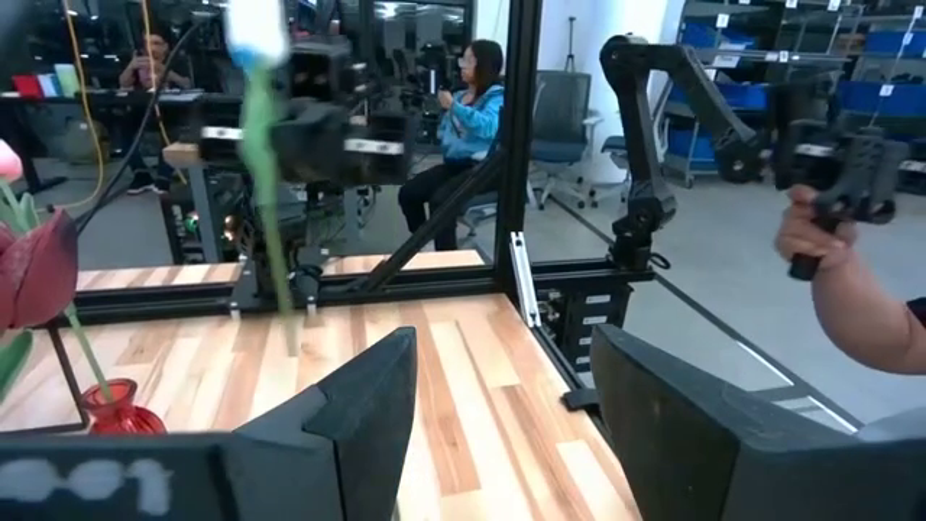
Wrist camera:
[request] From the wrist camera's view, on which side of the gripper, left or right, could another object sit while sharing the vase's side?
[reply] left
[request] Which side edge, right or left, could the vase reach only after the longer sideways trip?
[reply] right
